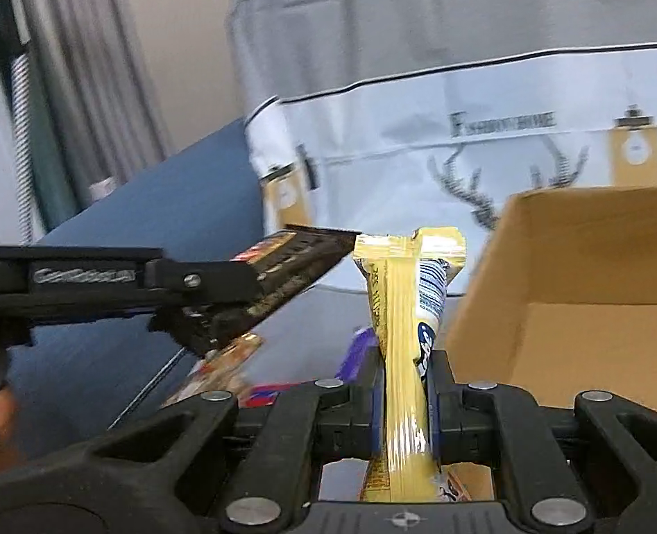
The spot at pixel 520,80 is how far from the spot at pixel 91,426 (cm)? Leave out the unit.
56.1
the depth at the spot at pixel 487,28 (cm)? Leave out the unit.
53.7
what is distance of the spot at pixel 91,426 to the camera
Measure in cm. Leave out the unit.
39.1
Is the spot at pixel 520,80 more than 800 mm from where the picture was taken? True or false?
false
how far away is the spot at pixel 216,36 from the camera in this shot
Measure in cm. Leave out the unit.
93.1
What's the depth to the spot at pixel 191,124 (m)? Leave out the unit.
1.065
